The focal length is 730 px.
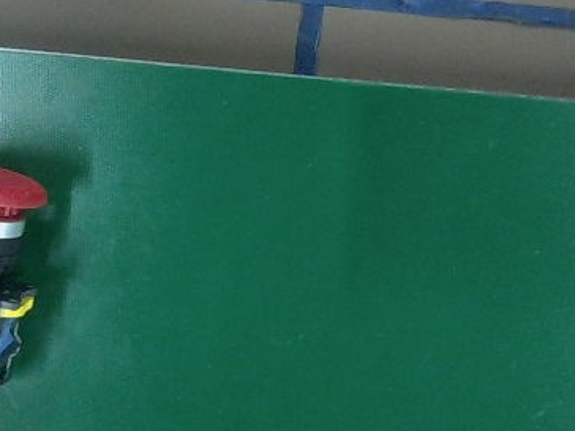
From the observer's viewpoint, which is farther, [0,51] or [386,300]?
[386,300]

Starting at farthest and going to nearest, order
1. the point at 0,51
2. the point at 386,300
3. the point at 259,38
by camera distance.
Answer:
1. the point at 259,38
2. the point at 386,300
3. the point at 0,51

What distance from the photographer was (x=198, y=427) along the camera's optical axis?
0.265m

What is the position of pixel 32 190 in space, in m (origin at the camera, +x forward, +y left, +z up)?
(0.240, 0.085, 0.008)

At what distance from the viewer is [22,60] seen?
24.5cm

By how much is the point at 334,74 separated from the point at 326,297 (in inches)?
4.33

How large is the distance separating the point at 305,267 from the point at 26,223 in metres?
0.100

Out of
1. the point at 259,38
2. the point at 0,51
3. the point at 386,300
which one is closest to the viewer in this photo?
the point at 0,51

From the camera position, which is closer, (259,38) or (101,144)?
(101,144)

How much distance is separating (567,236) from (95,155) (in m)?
0.168

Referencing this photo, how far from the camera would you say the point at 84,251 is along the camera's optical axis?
25.6cm

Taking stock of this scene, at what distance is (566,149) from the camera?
0.262 metres

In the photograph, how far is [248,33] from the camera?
0.320 m

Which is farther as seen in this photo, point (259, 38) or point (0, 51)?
point (259, 38)

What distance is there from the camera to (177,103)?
0.821 ft

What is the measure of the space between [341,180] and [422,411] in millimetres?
89

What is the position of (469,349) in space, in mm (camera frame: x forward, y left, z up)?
(269, -65, -48)

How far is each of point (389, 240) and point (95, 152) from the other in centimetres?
10.8

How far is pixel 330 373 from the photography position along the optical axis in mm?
267

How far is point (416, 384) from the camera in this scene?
269 millimetres

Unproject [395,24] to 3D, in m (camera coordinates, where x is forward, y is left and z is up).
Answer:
(0.324, -0.047, 0.083)

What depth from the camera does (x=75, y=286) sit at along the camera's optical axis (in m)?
0.258

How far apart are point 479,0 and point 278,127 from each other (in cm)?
12.8
